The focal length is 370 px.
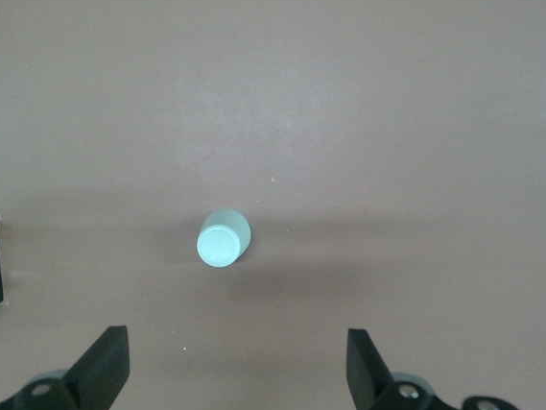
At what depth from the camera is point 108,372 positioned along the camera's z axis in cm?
13.1

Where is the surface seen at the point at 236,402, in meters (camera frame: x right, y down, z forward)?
(-0.059, 0.318, 0.594)

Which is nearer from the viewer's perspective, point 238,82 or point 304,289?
point 238,82

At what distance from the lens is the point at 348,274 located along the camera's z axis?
568 millimetres

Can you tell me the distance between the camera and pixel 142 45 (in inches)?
20.64

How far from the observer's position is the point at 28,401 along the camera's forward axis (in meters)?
0.10

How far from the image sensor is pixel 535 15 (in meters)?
0.52

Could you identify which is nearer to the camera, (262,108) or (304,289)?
(262,108)

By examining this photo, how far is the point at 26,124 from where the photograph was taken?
538mm

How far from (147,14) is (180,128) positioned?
16.5 cm

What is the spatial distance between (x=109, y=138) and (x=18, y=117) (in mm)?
139

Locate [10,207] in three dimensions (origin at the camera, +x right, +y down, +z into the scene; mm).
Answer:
(-400, 4, 553)

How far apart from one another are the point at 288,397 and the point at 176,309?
0.23 m

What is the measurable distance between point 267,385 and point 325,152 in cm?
37.7

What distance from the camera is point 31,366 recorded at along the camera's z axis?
23.00 inches

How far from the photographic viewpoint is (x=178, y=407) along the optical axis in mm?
595

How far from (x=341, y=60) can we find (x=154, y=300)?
1.488 feet

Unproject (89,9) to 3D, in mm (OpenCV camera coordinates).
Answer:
(-261, -279, 518)

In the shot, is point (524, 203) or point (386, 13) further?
point (524, 203)

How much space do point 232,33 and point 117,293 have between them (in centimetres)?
42.6

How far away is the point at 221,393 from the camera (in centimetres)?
59.2
